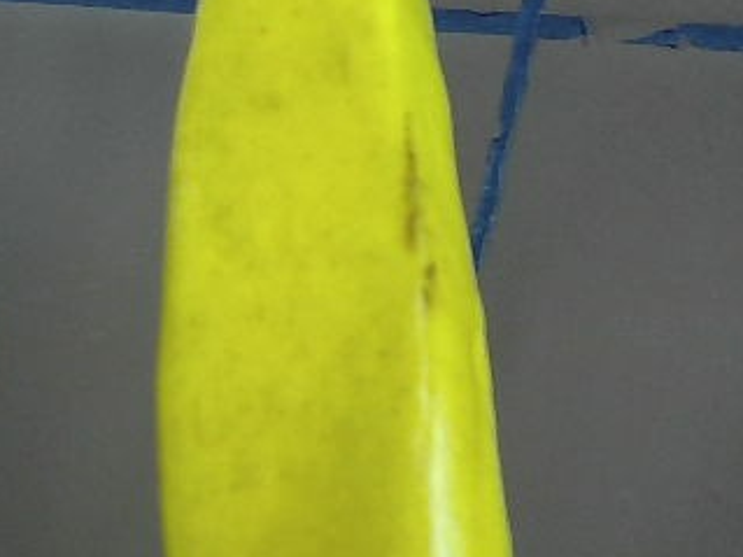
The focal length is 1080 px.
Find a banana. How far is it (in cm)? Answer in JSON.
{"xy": [334, 511], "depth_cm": 12.0}
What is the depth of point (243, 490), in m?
0.125
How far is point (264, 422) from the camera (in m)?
0.126
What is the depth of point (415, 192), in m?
0.127
